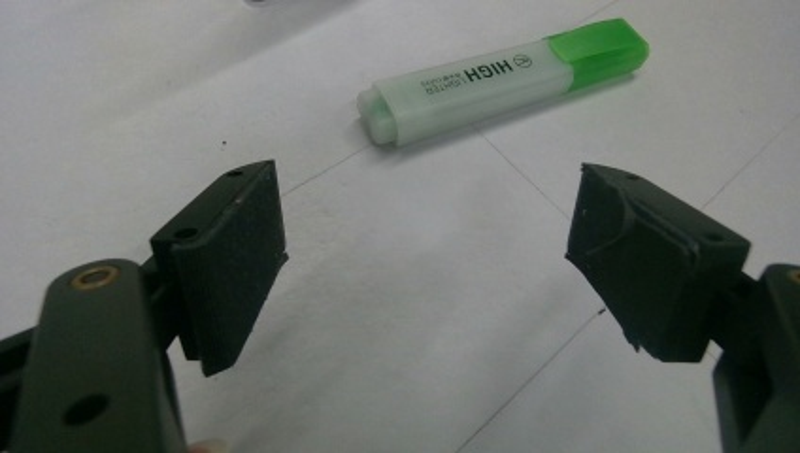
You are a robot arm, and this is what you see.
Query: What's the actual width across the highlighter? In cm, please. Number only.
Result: 2.3
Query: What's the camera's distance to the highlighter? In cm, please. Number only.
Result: 15.2
